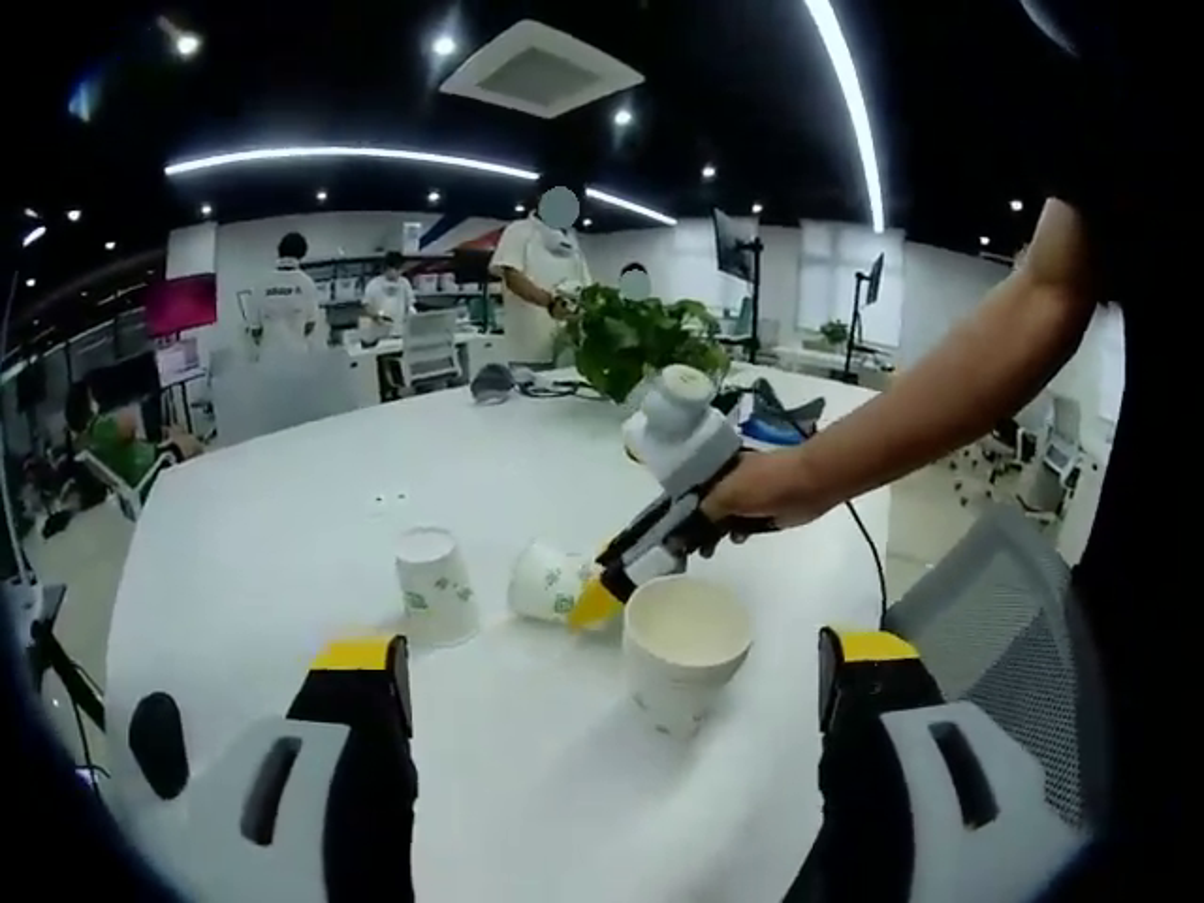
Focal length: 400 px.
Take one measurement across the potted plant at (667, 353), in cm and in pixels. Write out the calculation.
Physical size ≈ 38.3 cm
Edges: (560, 334), (729, 365)
Apparent size = √((729 − 560)² + (365 − 334)²) = 172 px
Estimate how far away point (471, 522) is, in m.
0.479
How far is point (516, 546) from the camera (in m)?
0.438
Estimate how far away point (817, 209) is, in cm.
429.1
